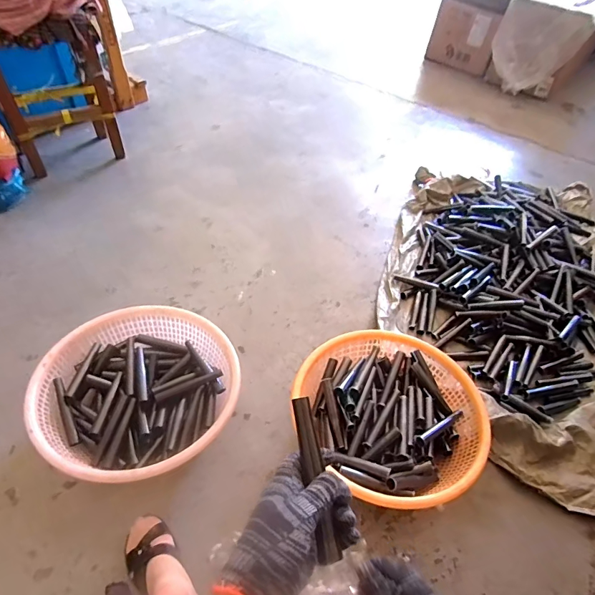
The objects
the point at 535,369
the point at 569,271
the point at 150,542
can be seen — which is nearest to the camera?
the point at 150,542

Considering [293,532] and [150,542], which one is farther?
[150,542]

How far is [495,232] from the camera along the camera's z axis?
131.0 cm

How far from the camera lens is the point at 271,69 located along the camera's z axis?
2.25m

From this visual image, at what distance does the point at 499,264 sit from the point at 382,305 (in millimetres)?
405

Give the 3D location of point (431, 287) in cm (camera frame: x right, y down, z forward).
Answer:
(40.0, -2.3, 119.6)

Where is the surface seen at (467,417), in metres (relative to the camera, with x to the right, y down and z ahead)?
(0.381, 0.270, 0.859)

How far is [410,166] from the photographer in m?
1.76

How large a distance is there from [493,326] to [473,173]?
0.90 meters

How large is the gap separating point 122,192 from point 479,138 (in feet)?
5.14

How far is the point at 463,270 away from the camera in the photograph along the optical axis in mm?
1213

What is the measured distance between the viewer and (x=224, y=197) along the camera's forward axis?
147.9cm

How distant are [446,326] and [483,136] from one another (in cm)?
126.1

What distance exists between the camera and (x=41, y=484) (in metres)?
0.77

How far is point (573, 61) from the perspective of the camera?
2285 millimetres

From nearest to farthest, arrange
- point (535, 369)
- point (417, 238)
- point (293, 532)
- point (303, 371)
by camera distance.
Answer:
point (293, 532) < point (303, 371) < point (535, 369) < point (417, 238)

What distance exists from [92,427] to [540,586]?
93.0cm

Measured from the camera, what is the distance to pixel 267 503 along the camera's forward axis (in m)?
0.30

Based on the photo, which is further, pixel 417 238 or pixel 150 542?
pixel 417 238

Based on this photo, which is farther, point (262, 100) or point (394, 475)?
point (262, 100)

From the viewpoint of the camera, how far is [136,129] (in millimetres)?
1714

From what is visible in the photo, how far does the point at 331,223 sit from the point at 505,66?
1703 mm

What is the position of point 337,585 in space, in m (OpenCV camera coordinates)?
(0.069, 0.501, 0.636)
